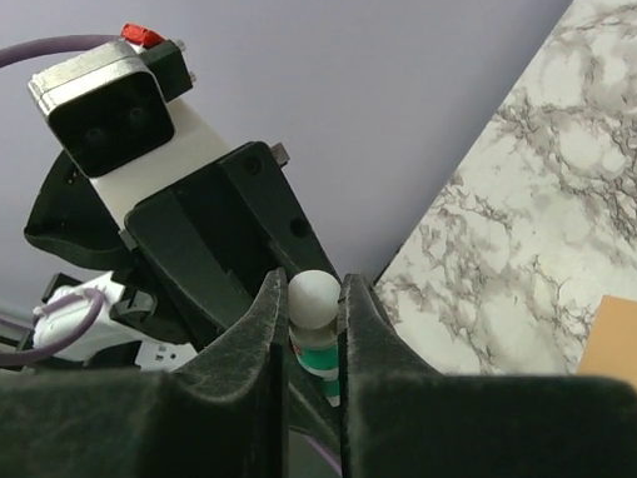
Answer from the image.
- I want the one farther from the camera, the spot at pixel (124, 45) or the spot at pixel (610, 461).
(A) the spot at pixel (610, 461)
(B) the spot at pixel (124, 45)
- (B) the spot at pixel (124, 45)
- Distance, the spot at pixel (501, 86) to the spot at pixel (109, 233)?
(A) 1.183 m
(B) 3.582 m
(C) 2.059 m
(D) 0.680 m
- (D) 0.680 m
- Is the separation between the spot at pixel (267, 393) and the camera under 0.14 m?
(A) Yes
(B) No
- (A) Yes
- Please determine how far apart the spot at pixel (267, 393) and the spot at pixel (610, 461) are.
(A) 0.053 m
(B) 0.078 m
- (A) 0.053 m
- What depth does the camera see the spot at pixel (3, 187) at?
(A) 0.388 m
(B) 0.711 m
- (B) 0.711 m
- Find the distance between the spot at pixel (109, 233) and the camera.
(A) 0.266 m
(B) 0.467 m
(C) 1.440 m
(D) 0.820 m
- (A) 0.266 m
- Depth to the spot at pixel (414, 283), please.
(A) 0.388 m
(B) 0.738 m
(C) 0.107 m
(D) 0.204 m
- (B) 0.738 m
